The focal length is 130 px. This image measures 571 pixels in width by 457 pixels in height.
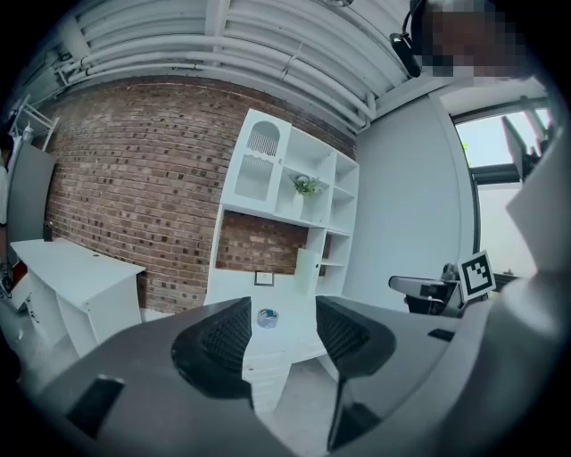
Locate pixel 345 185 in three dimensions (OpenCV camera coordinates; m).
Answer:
(0.590, -0.435, 1.222)

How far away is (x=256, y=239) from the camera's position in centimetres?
110.6

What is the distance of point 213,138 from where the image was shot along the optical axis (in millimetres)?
939

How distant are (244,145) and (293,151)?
0.53 m

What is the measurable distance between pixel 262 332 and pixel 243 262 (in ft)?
2.15

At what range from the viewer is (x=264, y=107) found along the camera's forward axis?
1.09m

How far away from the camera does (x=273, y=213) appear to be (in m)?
0.80

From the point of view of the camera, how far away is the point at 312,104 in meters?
1.15

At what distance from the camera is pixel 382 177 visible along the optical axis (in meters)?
1.21

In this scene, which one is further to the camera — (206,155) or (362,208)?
(362,208)

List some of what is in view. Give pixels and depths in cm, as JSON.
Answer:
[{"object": "tape", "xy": [267, 319], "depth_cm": 51.3}]

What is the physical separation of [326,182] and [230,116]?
105.9 cm

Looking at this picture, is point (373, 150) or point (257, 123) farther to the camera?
point (373, 150)

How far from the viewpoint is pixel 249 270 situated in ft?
3.58

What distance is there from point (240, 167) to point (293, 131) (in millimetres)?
520

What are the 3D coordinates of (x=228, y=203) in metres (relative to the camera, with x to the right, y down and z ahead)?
(-0.307, -0.145, 0.697)

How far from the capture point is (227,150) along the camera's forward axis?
991 millimetres

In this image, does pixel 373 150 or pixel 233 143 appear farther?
pixel 373 150
